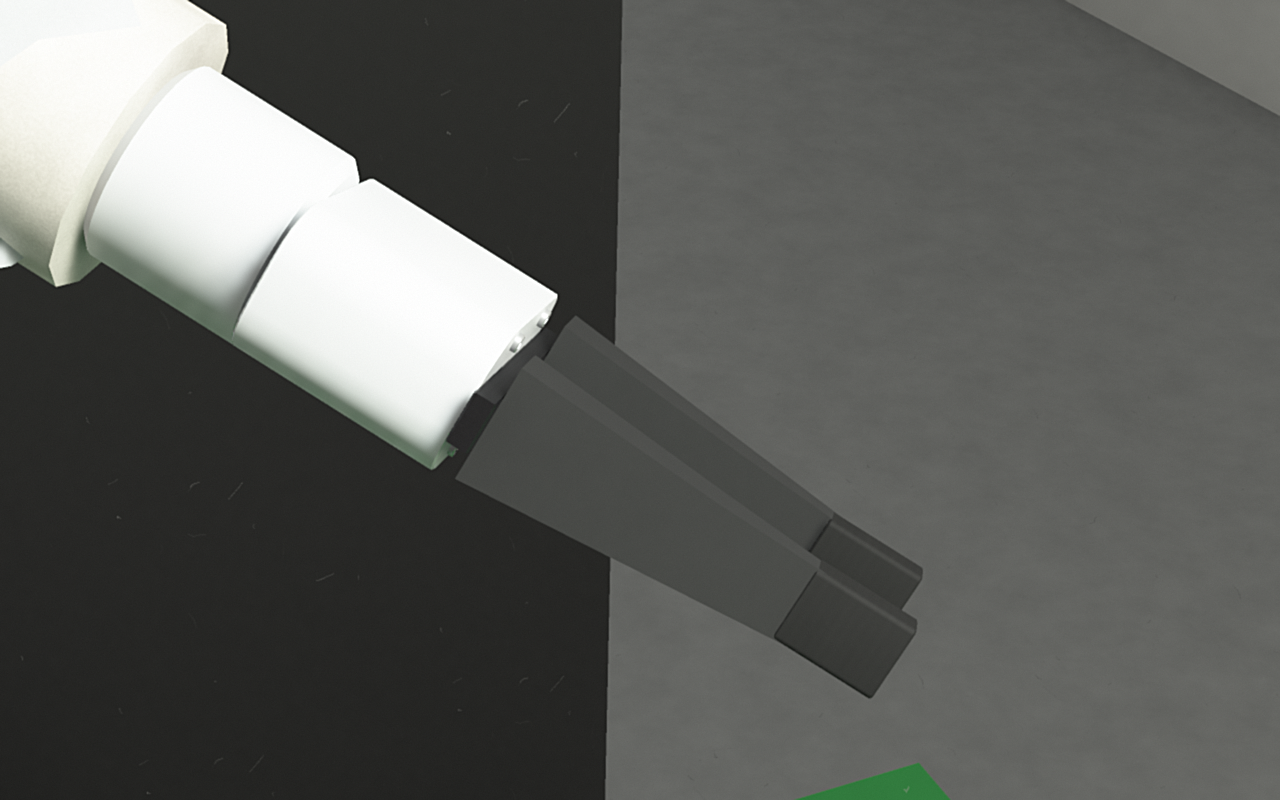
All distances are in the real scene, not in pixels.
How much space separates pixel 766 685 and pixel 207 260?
1.705 m

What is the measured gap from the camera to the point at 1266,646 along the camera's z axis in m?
2.291

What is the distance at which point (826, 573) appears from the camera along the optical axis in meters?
0.550

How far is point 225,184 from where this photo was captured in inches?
21.82

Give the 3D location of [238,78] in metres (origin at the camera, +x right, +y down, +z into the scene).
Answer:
(-0.184, -0.148, 1.093)

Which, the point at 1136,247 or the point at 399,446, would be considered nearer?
the point at 399,446

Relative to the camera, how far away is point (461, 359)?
541mm

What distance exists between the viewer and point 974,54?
3.513m

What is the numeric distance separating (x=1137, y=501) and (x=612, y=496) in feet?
6.651

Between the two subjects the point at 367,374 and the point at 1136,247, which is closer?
the point at 367,374

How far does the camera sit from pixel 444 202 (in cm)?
117.2

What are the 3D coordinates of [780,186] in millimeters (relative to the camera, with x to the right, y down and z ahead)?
(184, -280, 3121)

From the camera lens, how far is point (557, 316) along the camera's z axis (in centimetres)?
123.5

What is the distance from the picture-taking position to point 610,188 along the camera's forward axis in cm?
121.1

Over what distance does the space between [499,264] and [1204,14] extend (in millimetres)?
3012

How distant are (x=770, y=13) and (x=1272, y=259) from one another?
973 mm

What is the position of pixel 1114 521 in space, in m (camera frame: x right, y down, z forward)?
(0.492, 0.126, 2.469)

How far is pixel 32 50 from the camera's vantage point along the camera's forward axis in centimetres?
54.5

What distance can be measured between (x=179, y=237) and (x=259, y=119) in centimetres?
3.5
